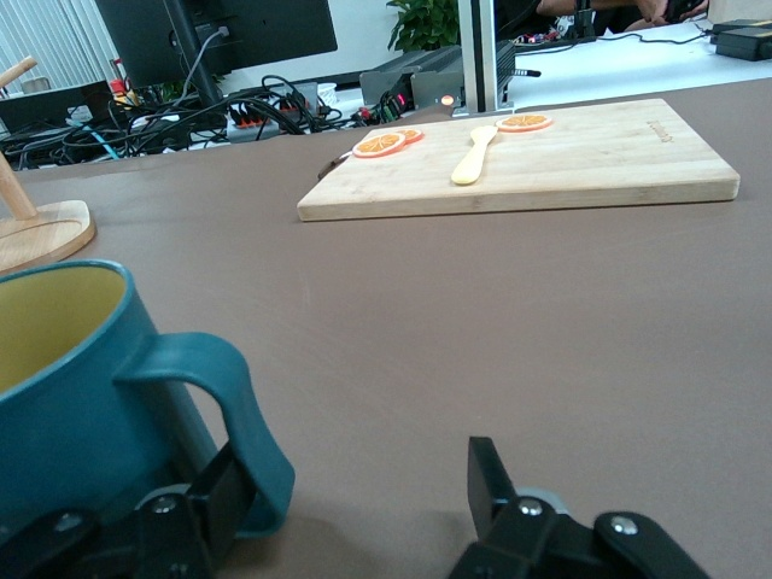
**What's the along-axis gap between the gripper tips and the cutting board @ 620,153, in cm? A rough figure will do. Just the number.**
23

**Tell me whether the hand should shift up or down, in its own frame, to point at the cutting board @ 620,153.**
up

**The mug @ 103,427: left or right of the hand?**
left

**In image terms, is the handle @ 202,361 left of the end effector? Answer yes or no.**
yes

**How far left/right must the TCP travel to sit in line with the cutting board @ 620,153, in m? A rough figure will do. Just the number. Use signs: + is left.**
-0.20

